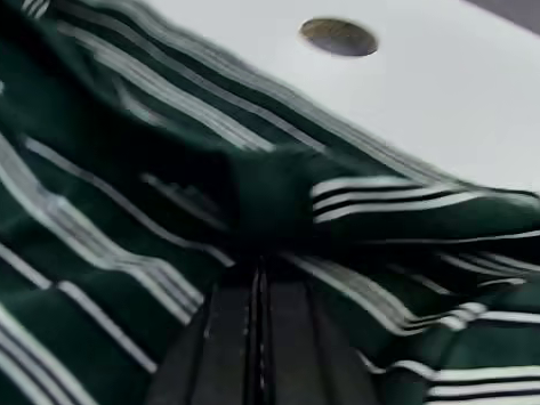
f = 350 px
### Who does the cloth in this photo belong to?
The photo can't tell me that.

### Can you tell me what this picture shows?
A crumpled dark green cloth with whitish stripes lies against a white surface that has a round dark spot or hole, with dark gripper fingers at the bottom edge.

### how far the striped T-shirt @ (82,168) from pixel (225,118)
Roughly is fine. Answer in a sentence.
That's roughly 6 centimeters.

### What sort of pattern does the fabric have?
It has groups of pale stripes running across a dark green background.

